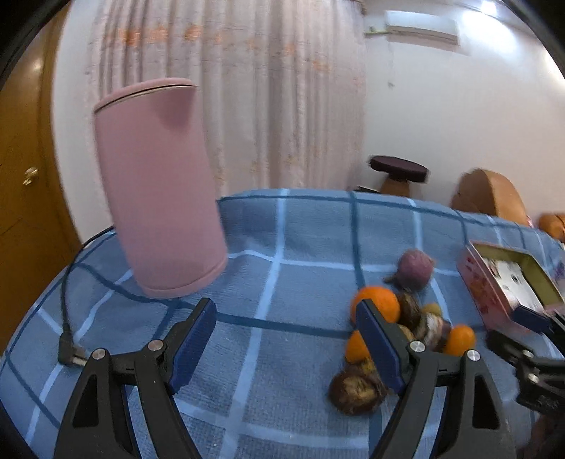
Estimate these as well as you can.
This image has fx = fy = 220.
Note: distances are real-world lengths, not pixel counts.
What is the Euclidean distance between the spot at pixel column 328, row 114 and the spot at pixel column 387, row 355? Approximately 1.91 metres
At what distance from the camera does the spot at pixel column 328, row 114 appear? Approximately 1.57 metres
Checking: how far is the spot at pixel column 340, row 109 from the spot at pixel column 405, row 171? Approximately 0.83 metres
Quick check: how far is the spot at pixel column 286, row 225 from the spot at pixel column 326, row 70? Approximately 1.70 metres
Which of the spot at pixel column 286, row 225 and the spot at pixel column 405, row 171 is at the front, depth-wise? The spot at pixel column 286, row 225
